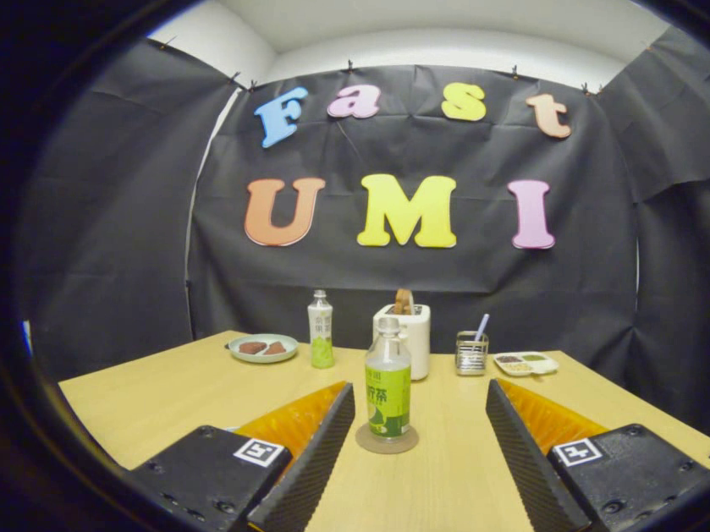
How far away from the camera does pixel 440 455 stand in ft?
0.886

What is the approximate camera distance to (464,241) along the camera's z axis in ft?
2.742

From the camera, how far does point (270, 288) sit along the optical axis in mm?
965

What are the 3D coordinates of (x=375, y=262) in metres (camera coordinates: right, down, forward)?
(0.066, -0.013, 0.896)

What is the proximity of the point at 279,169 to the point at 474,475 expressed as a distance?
1187 millimetres

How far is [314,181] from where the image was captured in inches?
38.57

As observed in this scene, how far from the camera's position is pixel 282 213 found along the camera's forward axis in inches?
38.99

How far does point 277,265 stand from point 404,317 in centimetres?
56.8

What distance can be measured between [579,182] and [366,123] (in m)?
0.871

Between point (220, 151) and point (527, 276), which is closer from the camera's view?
point (527, 276)

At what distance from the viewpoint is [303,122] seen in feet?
3.358

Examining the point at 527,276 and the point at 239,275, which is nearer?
the point at 527,276

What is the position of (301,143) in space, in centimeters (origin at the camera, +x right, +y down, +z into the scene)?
(-25.3, -57.5, 101.4)

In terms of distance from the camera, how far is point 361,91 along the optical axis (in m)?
0.980

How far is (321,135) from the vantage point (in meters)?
0.996

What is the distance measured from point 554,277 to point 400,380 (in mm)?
738

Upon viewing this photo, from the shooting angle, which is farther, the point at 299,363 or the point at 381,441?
the point at 299,363

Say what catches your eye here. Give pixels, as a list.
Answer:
- white ceiling (433, 8)
- light wooden table (153, 397)
